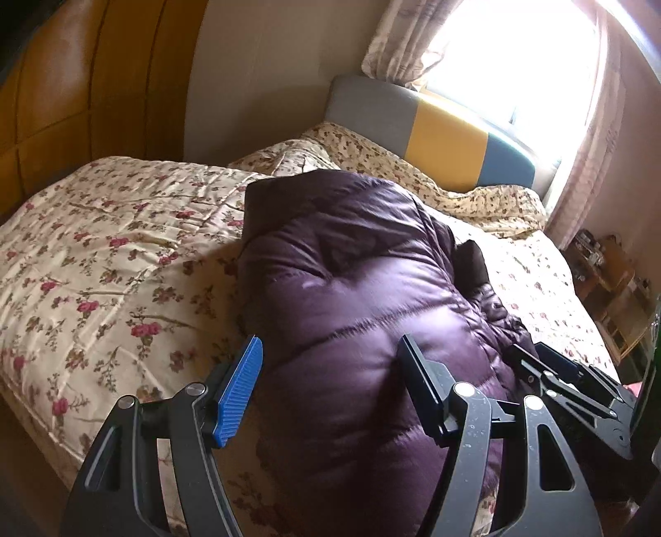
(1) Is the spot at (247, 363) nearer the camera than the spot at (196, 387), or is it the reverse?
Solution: The spot at (196, 387)
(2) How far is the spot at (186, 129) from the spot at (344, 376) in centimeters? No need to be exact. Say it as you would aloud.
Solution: One hundred seventy-five centimetres
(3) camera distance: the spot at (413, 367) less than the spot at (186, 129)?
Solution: Yep
